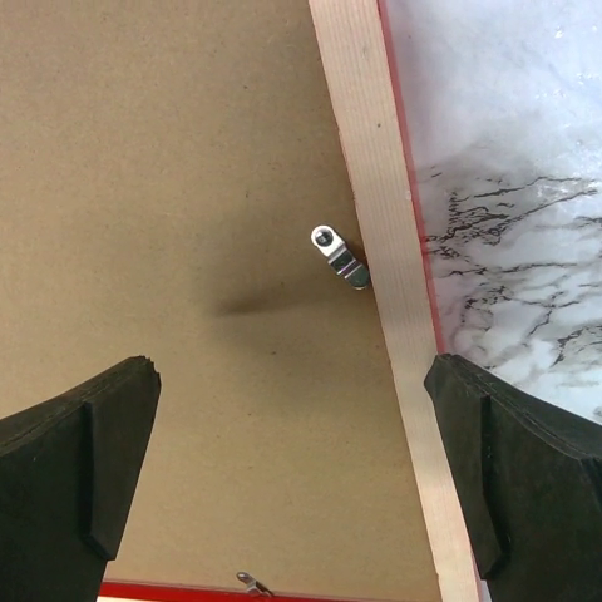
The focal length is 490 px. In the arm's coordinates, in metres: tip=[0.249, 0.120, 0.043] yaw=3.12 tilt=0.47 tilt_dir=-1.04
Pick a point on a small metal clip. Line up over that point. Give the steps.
Small metal clip: at (326, 238)
Where the gripper would land: (317, 324)
Offset right in the picture: about 0.003 m
Offset up in the picture: about 0.031 m
Picture right, in the arm's axes = (cos(yaw), sin(yaw)) = (cos(3.12), sin(3.12)) = (-1.000, 0.022)
Picture up, in the arm's axes = (-sin(yaw), cos(yaw)) = (-0.022, -1.000)
Move = offset right * picture right + offset up * picture up = 0.003 * (-1.000, 0.022) + 0.031 * (-0.022, -1.000) = (-0.004, -0.031) m
Goal = tip + move = (0.249, 0.120) + (-0.004, -0.031) = (0.245, 0.089) m
Distance to move = sqrt((-0.004)^2 + (-0.031)^2) = 0.031 m
Lined up before the move (within 0.02 m)? 0.031 >= 0.02, so no
